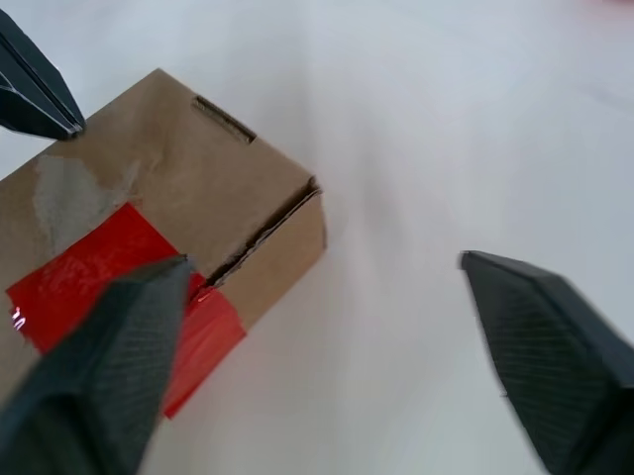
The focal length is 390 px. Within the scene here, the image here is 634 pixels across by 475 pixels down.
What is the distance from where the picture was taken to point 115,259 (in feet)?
0.40

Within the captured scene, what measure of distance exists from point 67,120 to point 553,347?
15.8 cm

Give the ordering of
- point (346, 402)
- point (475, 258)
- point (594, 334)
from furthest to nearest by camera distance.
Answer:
point (346, 402) → point (475, 258) → point (594, 334)

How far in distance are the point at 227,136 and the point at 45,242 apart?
0.07m

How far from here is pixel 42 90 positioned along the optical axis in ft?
0.42

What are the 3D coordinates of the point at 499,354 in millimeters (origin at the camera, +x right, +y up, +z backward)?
(41, -25, -83)

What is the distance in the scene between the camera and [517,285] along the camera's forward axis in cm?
7.6

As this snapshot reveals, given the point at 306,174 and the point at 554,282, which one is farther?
the point at 306,174

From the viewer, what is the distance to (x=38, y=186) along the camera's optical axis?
13.7cm

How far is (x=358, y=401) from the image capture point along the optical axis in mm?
137

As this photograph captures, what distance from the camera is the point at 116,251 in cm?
12.3

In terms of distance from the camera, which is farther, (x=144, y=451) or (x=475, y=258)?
(x=475, y=258)

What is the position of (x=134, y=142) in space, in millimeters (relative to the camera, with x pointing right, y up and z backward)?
(-66, 36, -144)

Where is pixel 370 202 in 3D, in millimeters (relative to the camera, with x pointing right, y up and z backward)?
(28, 17, -184)

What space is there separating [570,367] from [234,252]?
8.9cm

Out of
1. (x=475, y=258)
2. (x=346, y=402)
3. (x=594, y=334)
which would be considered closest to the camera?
(x=594, y=334)

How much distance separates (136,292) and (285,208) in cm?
6.6

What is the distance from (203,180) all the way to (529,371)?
10.9 cm

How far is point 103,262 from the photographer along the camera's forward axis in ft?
0.40

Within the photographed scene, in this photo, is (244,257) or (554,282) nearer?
(554,282)

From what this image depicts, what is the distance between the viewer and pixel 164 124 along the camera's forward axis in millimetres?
146

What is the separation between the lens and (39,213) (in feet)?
0.43
